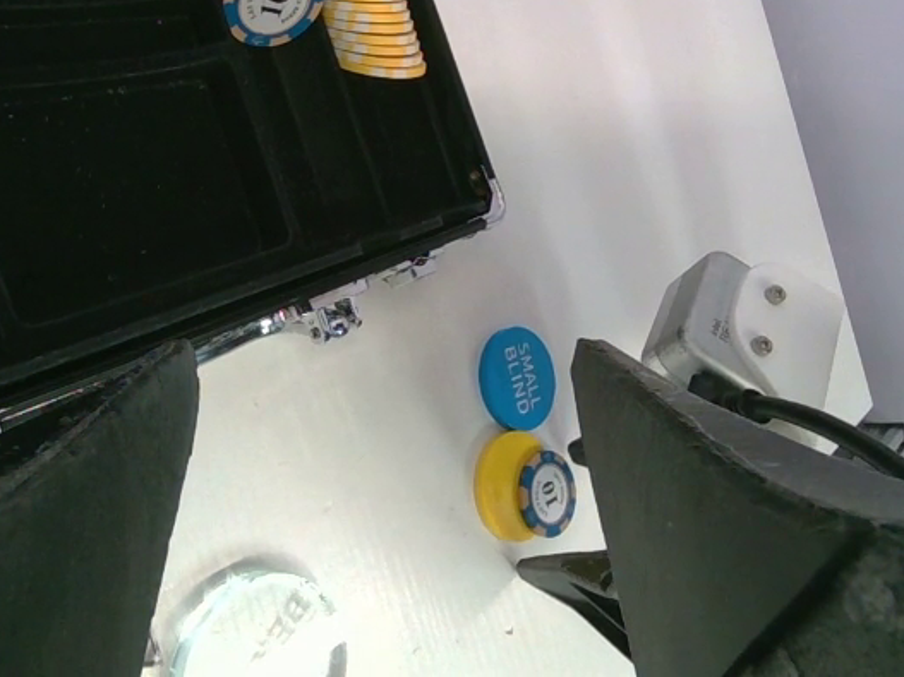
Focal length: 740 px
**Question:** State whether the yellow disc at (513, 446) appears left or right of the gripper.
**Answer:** I'm going with right.

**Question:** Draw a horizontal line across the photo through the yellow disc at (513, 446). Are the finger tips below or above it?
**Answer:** The finger tips appear above the yellow disc at (513, 446) in the photo.

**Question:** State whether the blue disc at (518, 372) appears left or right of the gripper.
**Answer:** I'm going with right.

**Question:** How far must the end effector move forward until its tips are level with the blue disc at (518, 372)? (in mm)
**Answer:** Something like 105 mm.

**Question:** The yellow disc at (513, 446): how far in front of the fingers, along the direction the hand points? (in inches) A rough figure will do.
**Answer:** Around 3 in to go.

